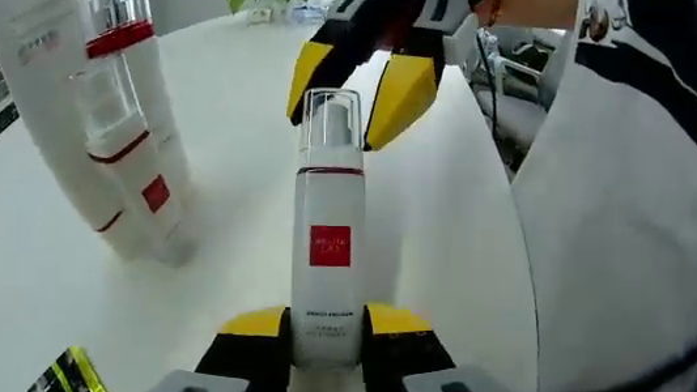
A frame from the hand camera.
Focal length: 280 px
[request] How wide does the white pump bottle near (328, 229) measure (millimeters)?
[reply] Just about 27 millimeters.
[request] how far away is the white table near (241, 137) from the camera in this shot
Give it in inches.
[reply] Maybe 10.0 inches.
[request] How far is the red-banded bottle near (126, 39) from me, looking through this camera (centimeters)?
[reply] Somewhere near 10.7 centimeters.
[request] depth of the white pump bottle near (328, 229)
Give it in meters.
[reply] 0.106 meters.
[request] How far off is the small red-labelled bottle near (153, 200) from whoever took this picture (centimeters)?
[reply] The camera is 11.7 centimeters from the small red-labelled bottle near (153, 200).
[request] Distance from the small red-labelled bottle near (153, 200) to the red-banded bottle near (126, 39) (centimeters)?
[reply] Estimated: 8.9 centimeters.
